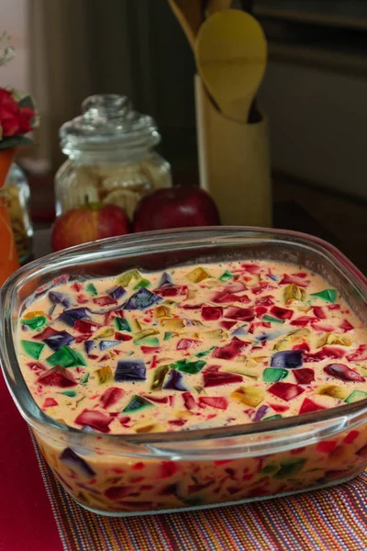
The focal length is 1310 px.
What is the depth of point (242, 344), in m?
0.946
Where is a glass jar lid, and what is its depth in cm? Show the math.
Location: (108, 128)
Opposite edges: (60, 130), (155, 124)
Apparent size = sqrt((155 - 60)^2 + (130 - 124)^2) = 95 px
Actual size: about 9.2 cm
Distance from the camera = focal length * actual size / apparent size = 1310 * 9.2 / 95 = 126.9 cm
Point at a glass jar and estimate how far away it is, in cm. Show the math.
Location: (109, 156)
Opposite edges: (59, 215), (134, 111)
Apparent size = sqrt((134 - 59)^2 + (215 - 111)^2) = 128 px
Actual size: about 12.3 cm
Distance from the camera = focal length * actual size / apparent size = 1310 * 12.3 / 128 = 125.9 cm
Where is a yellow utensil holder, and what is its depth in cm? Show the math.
Location: (234, 163)
Opposite edges: (197, 75), (256, 224)
Apparent size = sqrt((256 - 197)^2 + (224 - 75)^2) = 160 px
Actual size: about 15.6 cm
Distance from the camera = focal length * actual size / apparent size = 1310 * 15.6 / 160 = 127.7 cm
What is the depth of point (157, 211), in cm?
120.3
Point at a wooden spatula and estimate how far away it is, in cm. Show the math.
Location: (231, 61)
Opposite edges: (227, 9), (237, 120)
Apparent size = sqrt((237 - 227)^2 + (120 - 9)^2) = 111 px
Actual size: about 10.6 cm
Distance from the camera = focal length * actual size / apparent size = 1310 * 10.6 / 111 = 125.1 cm
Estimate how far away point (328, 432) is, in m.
0.842
